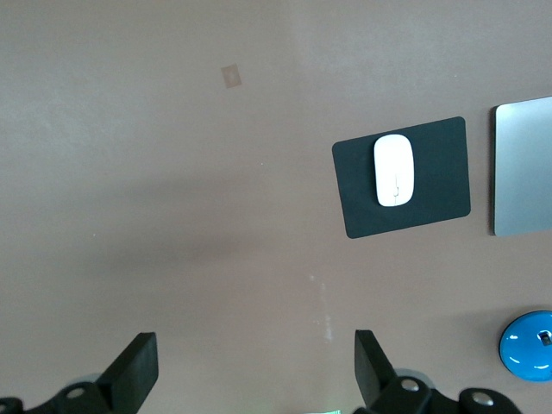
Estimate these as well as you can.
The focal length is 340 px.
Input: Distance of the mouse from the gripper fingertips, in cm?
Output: 42.0
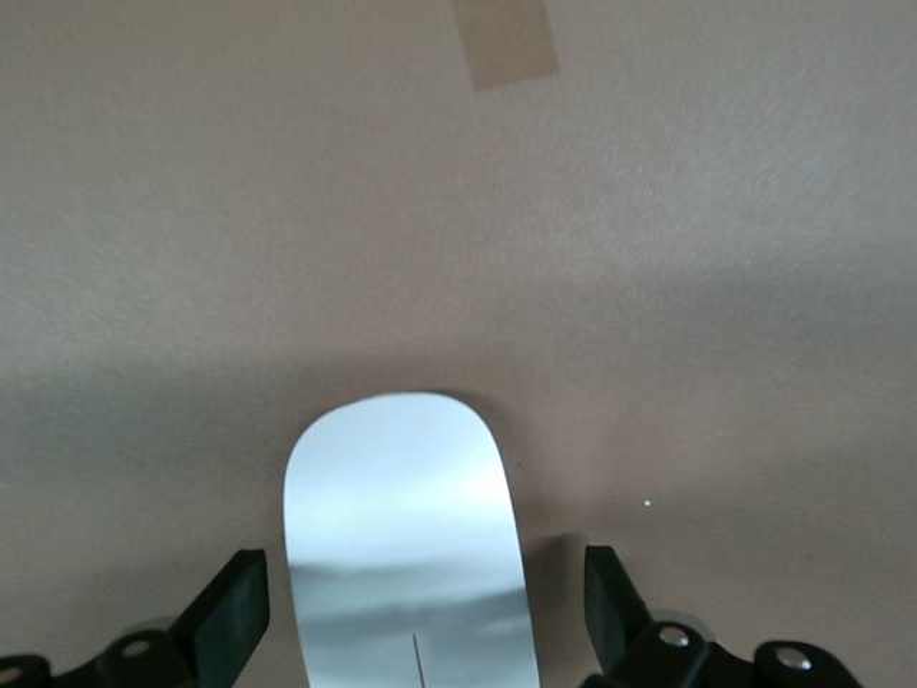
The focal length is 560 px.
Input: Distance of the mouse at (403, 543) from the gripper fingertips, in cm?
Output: 2.6
